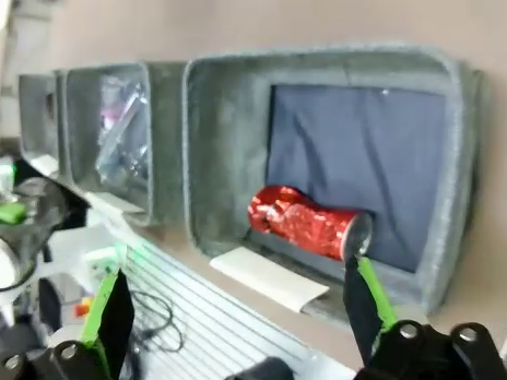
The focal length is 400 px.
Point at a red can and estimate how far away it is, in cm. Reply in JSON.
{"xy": [335, 234], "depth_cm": 35.4}
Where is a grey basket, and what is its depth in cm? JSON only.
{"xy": [226, 87], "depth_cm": 45.1}
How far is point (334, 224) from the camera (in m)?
0.36
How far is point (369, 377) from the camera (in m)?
0.09
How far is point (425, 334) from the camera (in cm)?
10.4
